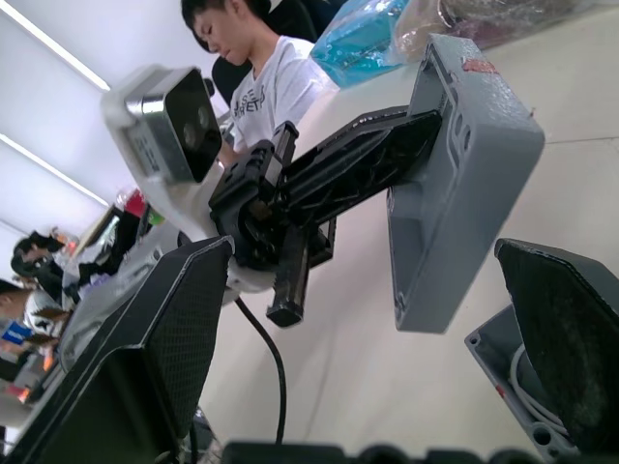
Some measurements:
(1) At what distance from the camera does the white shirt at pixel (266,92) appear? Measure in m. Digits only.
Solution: 1.073
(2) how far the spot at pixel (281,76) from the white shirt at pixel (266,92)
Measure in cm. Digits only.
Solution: 7.1
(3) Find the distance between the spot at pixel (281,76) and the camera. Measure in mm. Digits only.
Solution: 1026
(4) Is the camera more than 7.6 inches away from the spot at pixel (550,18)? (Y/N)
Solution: Y
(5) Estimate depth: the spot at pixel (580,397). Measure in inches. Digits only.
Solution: 2.8
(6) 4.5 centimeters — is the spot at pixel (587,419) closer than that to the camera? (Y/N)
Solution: N
